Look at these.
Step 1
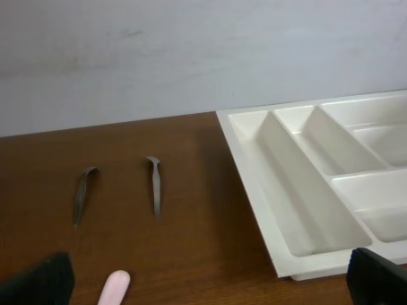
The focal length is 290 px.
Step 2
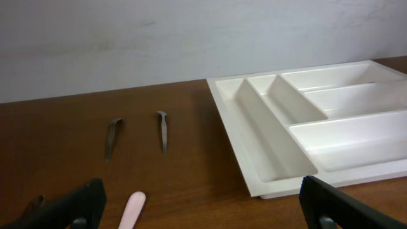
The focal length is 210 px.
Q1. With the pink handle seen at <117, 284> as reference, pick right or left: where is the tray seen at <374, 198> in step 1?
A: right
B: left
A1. A

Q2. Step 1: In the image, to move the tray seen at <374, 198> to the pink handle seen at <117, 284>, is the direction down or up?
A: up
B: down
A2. B

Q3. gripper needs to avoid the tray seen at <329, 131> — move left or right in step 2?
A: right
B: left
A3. B

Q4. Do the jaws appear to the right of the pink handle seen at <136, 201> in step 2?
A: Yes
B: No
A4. A

